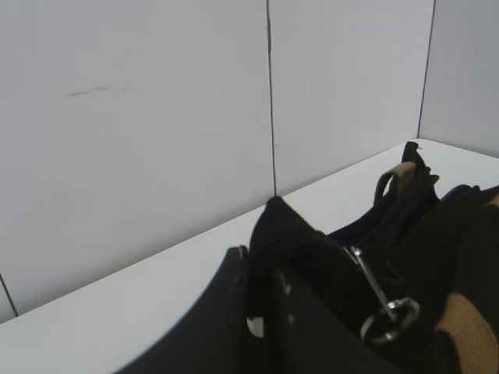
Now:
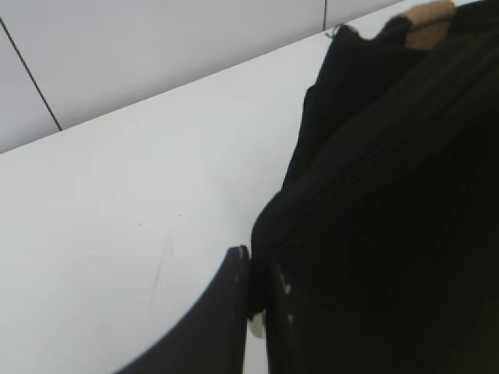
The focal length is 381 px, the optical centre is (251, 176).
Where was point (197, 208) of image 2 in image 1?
out of view
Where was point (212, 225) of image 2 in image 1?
out of view
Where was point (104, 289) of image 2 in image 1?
out of view
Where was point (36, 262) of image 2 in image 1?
out of view
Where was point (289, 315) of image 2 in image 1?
on the gripper
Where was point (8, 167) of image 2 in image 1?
out of view
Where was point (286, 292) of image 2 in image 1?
on the gripper
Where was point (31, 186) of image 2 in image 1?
out of view
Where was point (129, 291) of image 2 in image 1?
out of view
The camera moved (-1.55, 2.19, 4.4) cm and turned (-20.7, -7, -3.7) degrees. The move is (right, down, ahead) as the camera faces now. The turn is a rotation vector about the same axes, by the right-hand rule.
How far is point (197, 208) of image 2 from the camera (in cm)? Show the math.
In image 1: out of view, so can't triangulate
Depth ≈ 41.5 cm
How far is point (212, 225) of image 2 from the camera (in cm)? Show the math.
In image 1: out of view, so can't triangulate
Depth ≈ 39.9 cm
